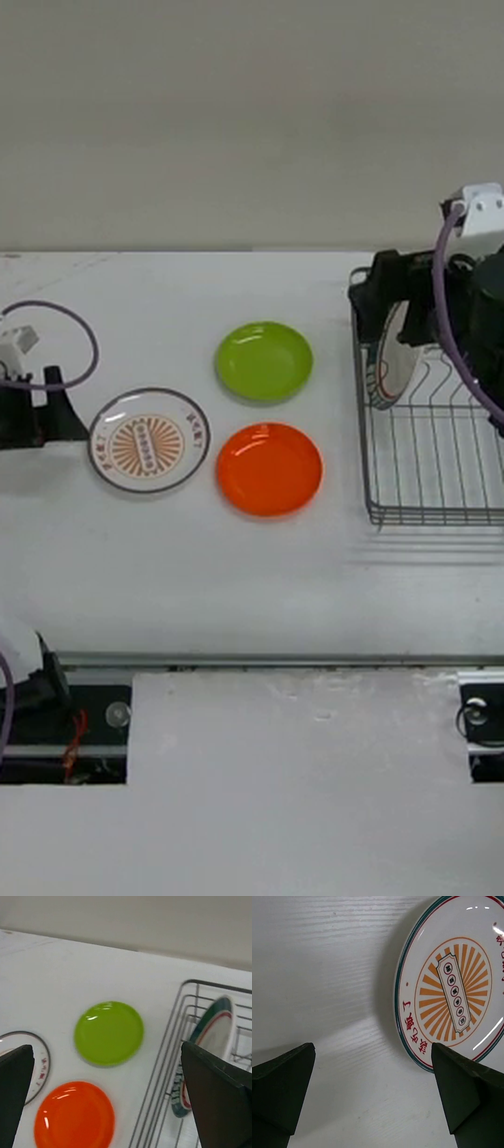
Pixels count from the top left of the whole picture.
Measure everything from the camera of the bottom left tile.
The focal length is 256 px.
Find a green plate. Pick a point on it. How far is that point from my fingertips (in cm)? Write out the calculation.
Where the fingertips would meet: at (106, 1048), depth ≈ 14.9 cm
Green plate: at (109, 1033), depth ≈ 55.1 cm
Forward = object depth - fingertip depth = 55.1 - 14.9 = 40.2 cm
Right of the fingertips ≈ -0.9 cm
Down from the fingertips ≈ 1.8 cm
Distance = √(forward² + right² + down²) = √(40.2² + (-0.9)² + 1.8²) = 40.3 cm
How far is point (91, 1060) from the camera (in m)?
0.52
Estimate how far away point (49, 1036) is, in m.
0.57
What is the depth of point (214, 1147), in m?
0.10
